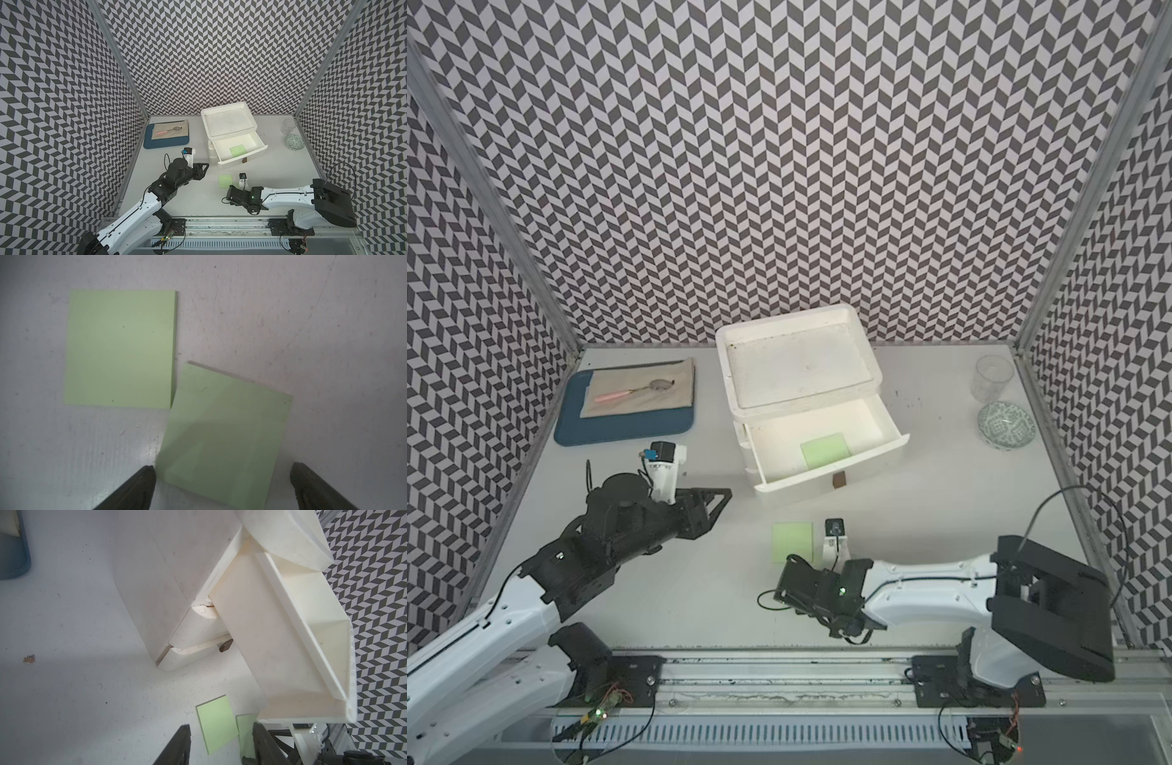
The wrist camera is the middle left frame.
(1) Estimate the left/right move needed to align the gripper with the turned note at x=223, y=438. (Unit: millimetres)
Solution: Seen from the wrist camera, the turned note at x=223, y=438 is offset from the fingertips by 4 millimetres to the right.
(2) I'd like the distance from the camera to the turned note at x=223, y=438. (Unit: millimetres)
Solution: From the look of it, the turned note at x=223, y=438 is 97 millimetres from the camera.
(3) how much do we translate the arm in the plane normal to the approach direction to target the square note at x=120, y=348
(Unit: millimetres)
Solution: To aim the arm at the square note at x=120, y=348, jog it 69 millimetres to the left and 65 millimetres up.
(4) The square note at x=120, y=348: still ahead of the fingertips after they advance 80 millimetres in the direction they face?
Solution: no
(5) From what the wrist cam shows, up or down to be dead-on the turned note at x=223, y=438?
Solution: For the jaws to point directly at the turned note at x=223, y=438, the camera frame direction is up.
